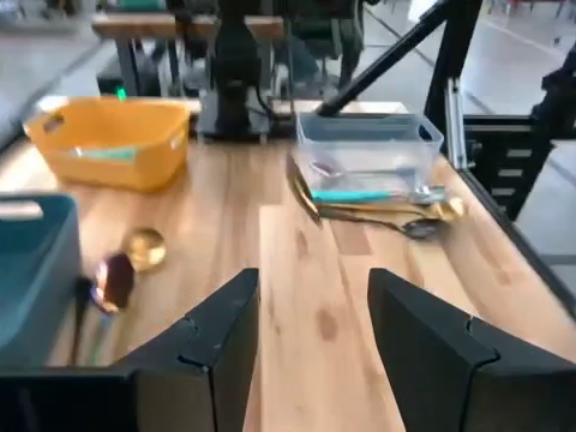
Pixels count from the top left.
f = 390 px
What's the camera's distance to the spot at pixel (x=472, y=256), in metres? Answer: Approximately 0.468 m.
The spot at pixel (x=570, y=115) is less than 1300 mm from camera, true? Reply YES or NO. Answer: YES.
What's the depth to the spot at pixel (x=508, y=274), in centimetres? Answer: Approximately 44.5 cm.
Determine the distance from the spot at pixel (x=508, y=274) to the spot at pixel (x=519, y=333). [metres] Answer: Approximately 0.086 m.
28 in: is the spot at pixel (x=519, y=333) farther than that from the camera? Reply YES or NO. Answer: NO.
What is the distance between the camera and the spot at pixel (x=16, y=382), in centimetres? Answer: Approximately 3.4 cm.
